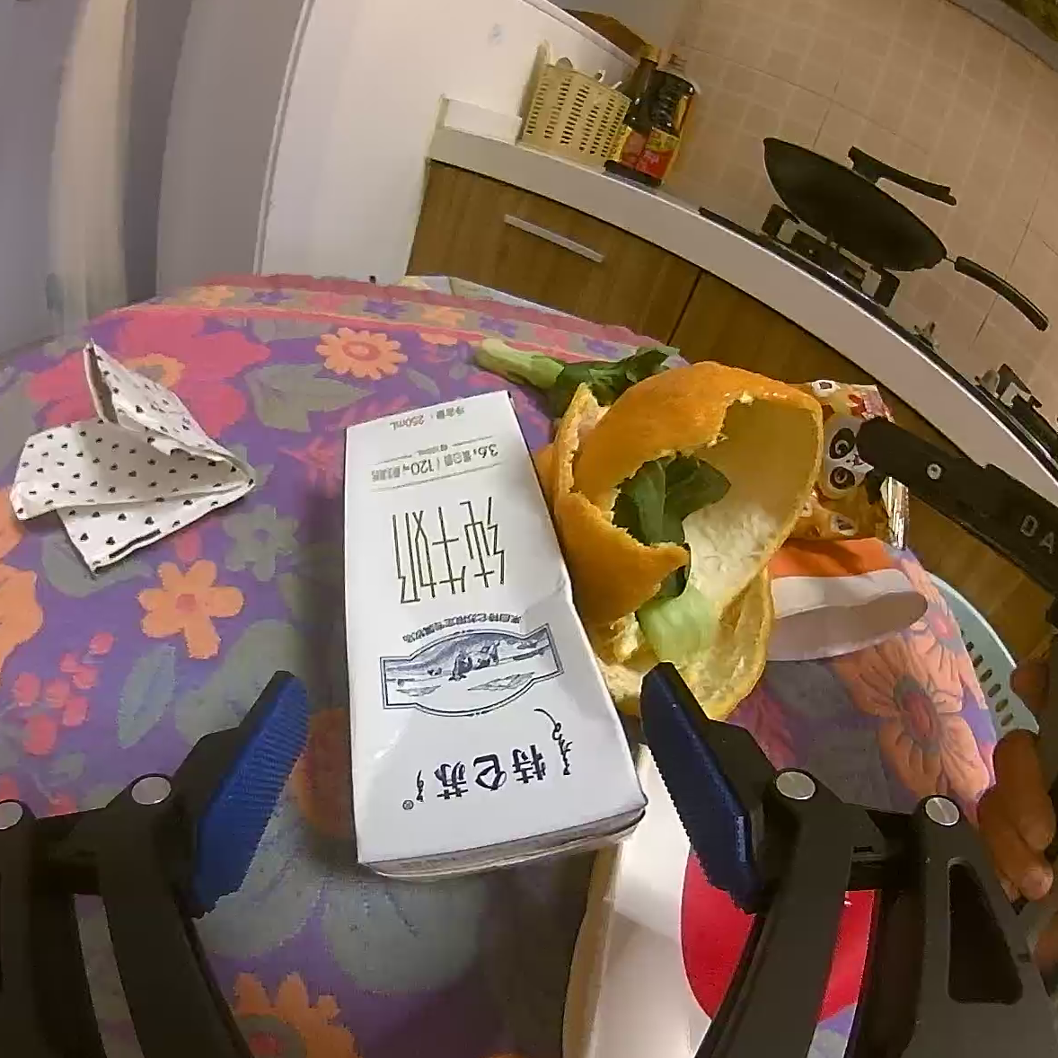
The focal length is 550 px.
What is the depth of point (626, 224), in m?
0.517
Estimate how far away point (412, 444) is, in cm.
16.2
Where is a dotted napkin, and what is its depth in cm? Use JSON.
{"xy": [129, 462], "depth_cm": 17.5}
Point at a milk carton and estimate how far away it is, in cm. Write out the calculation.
Position in the image: (471, 624)
Edges: (346, 664), (577, 612)
Span in pixels = sqrt((577 - 346)^2 + (664 - 612)^2) = 237 px
Real span: about 5.2 cm
Distance from the camera = focal length * real span / span in pixels = 550 * 5.2 / 237 = 12.1 cm
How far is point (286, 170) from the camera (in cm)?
47.9
